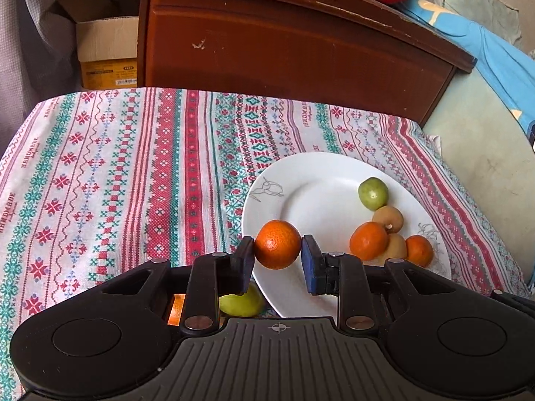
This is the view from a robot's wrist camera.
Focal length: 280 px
[request] the orange mandarin seen at x=277, y=244 broader than 5 centimetres
1. No
2. Yes
[reply] 1
[request] Between the white plate seen at x=316, y=201 and the patterned tablecloth seen at x=113, y=179, how far is it?
1. 33 centimetres
2. 18 centimetres
[reply] 2
[request] Need depth of the white plate seen at x=316, y=201 from the camera.
1. 25 centimetres
2. 13 centimetres
3. 49 centimetres
4. 95 centimetres
[reply] 1
[request] how far away is the patterned tablecloth seen at x=113, y=179 from the camera in this shot
1. 6 centimetres
2. 21 centimetres
3. 11 centimetres
4. 40 centimetres
[reply] 2
